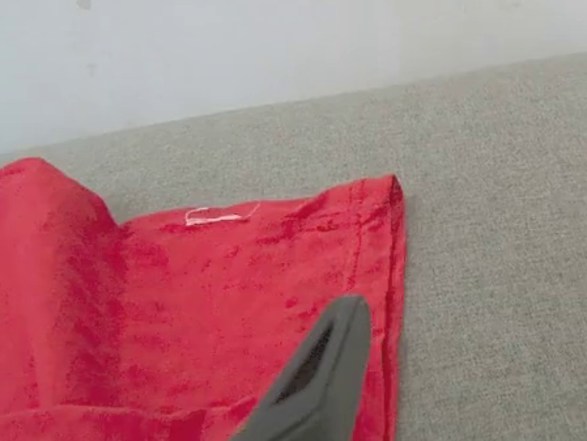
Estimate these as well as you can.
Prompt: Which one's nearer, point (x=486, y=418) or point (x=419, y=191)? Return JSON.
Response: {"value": "point (x=486, y=418)"}

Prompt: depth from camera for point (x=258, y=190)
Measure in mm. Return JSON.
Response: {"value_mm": 325}

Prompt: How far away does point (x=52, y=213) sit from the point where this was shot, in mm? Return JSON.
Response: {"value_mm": 291}

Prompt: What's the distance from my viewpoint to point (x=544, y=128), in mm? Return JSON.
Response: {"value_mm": 317}

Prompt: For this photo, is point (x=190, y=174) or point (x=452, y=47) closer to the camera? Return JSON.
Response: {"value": "point (x=190, y=174)"}

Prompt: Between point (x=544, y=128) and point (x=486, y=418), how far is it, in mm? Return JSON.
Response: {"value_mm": 182}

